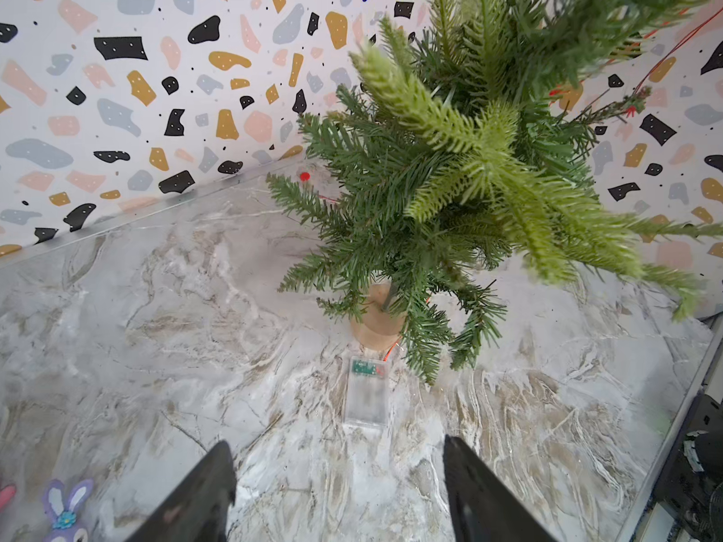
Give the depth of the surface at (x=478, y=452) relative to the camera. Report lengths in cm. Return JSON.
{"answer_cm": 38.2}

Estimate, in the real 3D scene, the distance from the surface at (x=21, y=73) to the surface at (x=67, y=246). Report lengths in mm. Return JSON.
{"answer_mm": 203}

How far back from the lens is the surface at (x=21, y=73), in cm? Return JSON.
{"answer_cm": 31.5}

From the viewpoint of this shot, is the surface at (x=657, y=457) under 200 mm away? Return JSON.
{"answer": false}

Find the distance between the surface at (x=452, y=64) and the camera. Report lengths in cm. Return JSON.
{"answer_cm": 16.3}

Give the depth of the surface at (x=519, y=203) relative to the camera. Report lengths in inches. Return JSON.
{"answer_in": 5.8}

